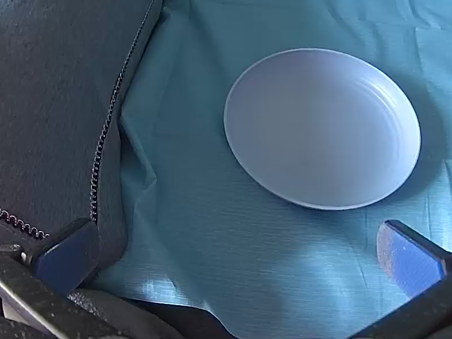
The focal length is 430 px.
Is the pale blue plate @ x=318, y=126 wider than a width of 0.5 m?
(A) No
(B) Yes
A
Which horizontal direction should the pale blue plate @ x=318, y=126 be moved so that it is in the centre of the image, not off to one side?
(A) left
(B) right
A
